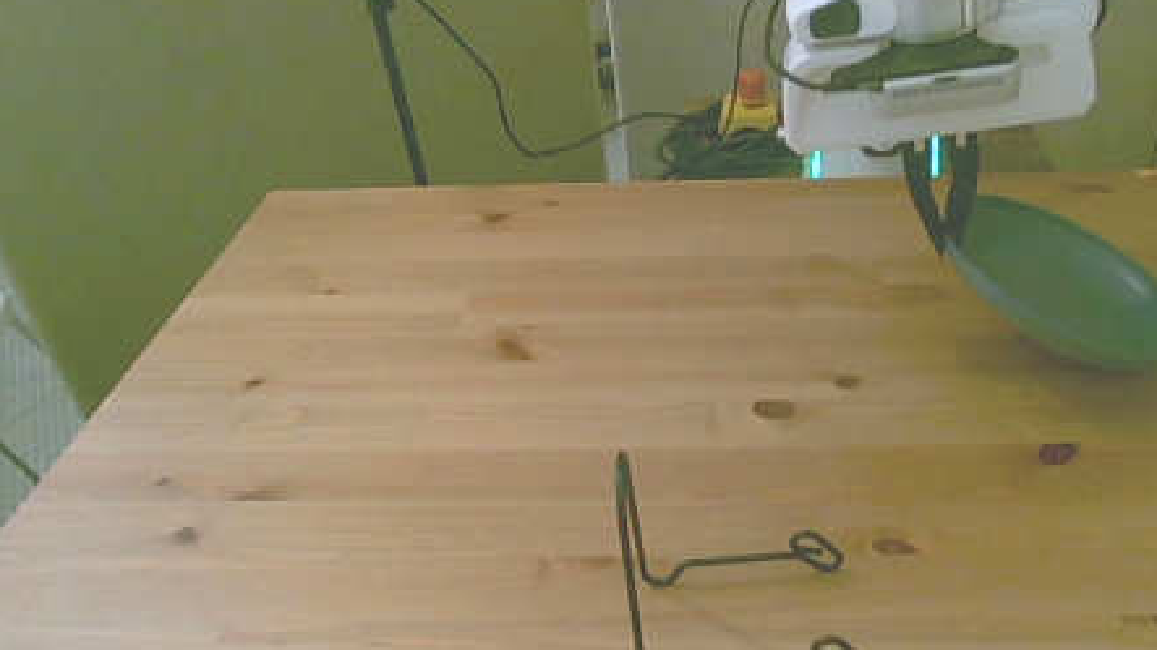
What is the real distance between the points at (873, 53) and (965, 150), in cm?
10.1
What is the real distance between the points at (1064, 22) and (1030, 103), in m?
0.055
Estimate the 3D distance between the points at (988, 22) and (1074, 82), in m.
0.070
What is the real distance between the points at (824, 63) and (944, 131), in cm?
9.5
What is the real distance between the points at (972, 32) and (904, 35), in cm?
5.1
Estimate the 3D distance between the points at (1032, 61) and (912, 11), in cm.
9.5
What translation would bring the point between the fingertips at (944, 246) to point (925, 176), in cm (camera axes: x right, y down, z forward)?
-2.1, -4.7, -4.2
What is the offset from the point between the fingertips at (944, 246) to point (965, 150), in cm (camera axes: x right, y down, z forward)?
0.3, -6.3, -5.3
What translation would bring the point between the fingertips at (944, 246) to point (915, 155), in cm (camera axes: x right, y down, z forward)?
-3.0, -6.0, -5.0
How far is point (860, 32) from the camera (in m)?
0.614
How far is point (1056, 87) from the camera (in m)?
0.646
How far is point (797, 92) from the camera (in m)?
0.648
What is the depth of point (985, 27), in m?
0.627
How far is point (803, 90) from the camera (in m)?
0.649
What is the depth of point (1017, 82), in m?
0.645
